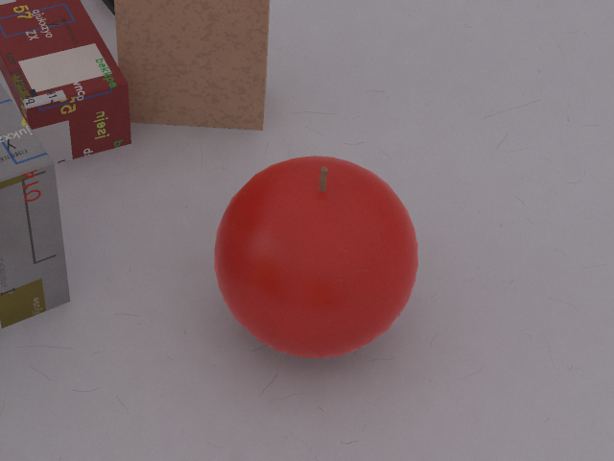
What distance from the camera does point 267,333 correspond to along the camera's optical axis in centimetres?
47.4

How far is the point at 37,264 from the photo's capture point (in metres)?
0.492

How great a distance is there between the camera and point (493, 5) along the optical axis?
67.4cm

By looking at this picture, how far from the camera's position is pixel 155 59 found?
566mm

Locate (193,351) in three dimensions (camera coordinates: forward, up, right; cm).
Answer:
(50.4, -4.7, -4.5)

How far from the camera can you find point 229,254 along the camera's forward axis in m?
0.471

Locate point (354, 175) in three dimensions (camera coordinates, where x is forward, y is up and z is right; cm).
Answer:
(47.7, 2.1, 1.8)

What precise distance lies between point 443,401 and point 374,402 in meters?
0.027

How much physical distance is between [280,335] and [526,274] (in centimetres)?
12.7

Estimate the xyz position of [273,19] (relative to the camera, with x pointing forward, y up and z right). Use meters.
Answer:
(0.654, 0.107, -0.017)

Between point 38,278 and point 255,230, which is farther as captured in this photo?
point 38,278

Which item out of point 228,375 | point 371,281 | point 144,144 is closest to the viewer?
point 371,281

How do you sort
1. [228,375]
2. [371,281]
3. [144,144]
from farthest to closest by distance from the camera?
[144,144]
[228,375]
[371,281]

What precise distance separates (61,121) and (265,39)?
0.095 m

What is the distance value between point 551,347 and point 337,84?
179 millimetres

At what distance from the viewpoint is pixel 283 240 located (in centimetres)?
45.8

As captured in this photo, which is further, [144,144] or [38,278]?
[144,144]

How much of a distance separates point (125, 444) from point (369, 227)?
0.395 feet

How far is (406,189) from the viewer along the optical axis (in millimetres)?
574

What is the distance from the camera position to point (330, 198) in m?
0.465

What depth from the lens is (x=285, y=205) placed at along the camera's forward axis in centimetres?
46.4

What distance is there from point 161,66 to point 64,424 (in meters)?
0.173
